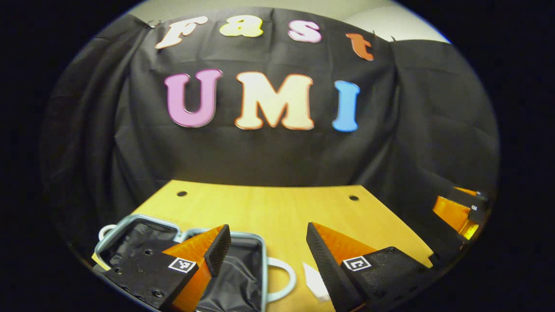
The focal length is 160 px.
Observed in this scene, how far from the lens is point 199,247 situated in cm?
8.4

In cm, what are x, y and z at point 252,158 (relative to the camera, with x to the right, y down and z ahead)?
(-11.2, 1.1, 70.7)

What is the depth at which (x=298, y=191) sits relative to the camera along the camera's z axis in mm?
725

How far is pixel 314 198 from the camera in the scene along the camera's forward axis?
26.19 inches

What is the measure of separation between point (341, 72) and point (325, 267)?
2.767ft

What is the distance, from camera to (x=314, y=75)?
625 millimetres

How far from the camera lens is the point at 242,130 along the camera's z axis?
65.6 centimetres

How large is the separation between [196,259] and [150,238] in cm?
41.7

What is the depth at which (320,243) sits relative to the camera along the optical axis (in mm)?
96

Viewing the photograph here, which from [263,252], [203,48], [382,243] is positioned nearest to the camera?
[263,252]

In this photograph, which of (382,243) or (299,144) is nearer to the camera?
(382,243)

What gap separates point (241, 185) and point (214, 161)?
7.51 inches

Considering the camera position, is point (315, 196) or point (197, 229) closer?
point (197, 229)

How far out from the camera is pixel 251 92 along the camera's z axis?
23.67 inches

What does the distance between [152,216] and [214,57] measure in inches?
32.17

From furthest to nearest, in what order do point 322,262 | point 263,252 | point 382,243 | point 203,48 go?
point 203,48 > point 382,243 > point 263,252 > point 322,262

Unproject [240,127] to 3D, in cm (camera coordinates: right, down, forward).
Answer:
(-16.0, -14.1, 65.0)

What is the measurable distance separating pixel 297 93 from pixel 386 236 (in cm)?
73.2

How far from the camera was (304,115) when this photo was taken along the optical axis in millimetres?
658

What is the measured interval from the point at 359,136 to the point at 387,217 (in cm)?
46.4

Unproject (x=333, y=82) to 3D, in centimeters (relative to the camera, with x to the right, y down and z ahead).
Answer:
(27.5, -40.2, 63.9)

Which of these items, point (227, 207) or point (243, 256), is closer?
point (243, 256)

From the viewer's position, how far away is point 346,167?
0.761 meters
